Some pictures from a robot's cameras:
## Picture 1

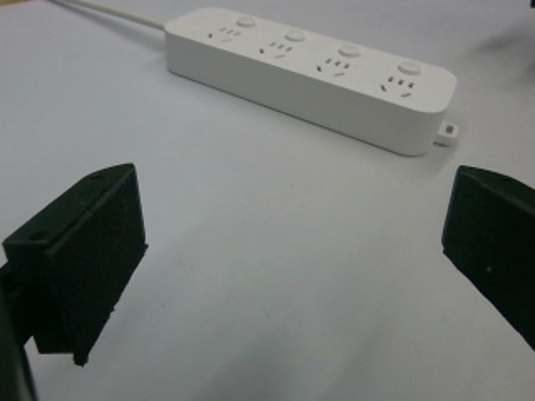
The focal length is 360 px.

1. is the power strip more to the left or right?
Right.
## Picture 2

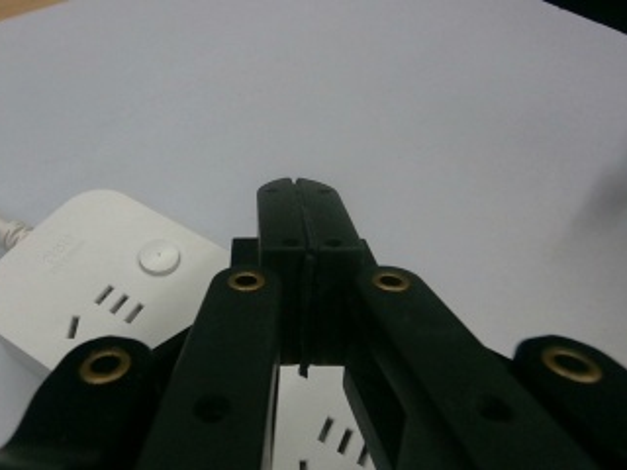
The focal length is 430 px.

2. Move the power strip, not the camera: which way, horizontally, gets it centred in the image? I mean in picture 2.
Right.
